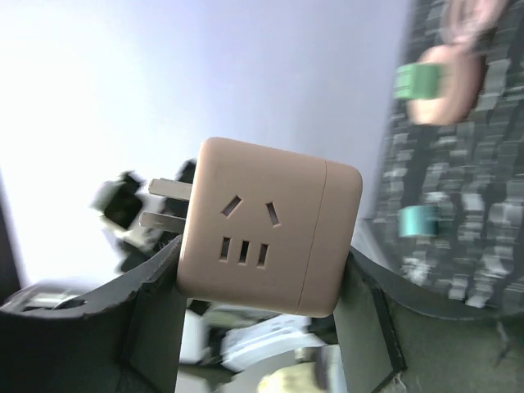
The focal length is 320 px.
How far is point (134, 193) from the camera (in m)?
0.346
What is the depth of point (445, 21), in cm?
48.0
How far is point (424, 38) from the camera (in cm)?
54.7
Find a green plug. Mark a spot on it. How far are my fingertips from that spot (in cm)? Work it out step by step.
Where the fingertips would meet: at (261, 241), depth ≈ 14.9 cm
Green plug: at (417, 78), depth ≈ 39.2 cm
Forward = object depth - fingertip depth = 39.2 - 14.9 = 24.3 cm
Right of the fingertips ≈ 19.0 cm
Down from the fingertips ≈ -17.0 cm
Straight-line distance = √(forward² + right² + down²) = √(24.3² + 19.0² + (-17.0)²) = 35.2 cm
